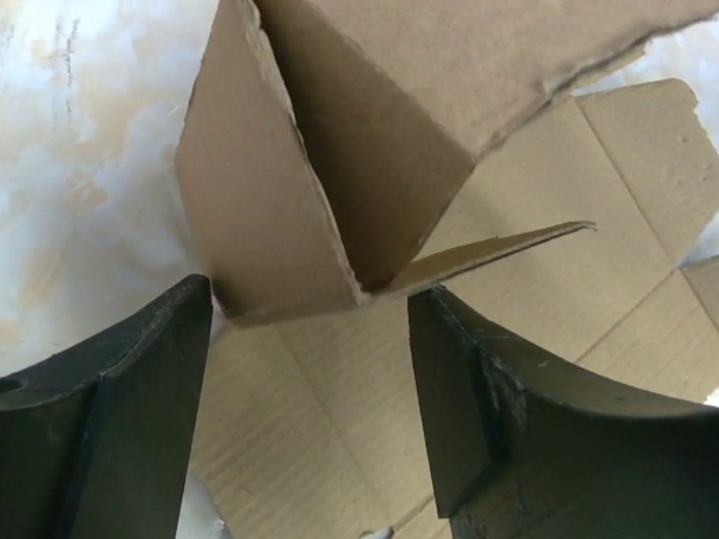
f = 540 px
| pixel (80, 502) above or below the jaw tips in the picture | below |
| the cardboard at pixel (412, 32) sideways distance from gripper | right 0.5 inches |
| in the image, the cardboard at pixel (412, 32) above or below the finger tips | above |
